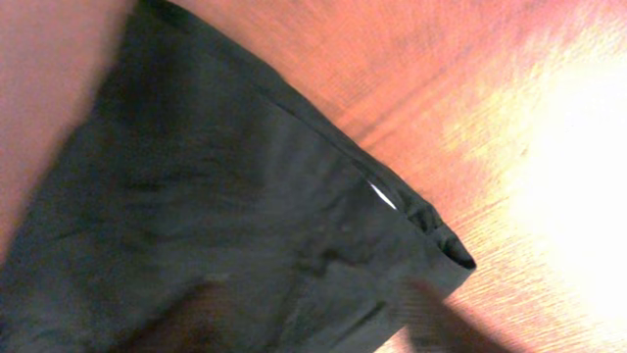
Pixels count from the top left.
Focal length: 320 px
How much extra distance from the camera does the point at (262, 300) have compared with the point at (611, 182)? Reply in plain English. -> 88 mm, approximately.
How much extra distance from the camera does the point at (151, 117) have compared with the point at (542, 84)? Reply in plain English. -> 88 mm, approximately.
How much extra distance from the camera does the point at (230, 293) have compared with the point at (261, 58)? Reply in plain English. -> 54 mm, approximately.
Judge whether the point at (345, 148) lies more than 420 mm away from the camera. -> nope
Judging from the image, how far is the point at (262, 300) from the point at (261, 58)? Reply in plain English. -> I'd say 189 mm.
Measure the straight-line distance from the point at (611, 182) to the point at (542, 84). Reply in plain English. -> 66 mm or so.
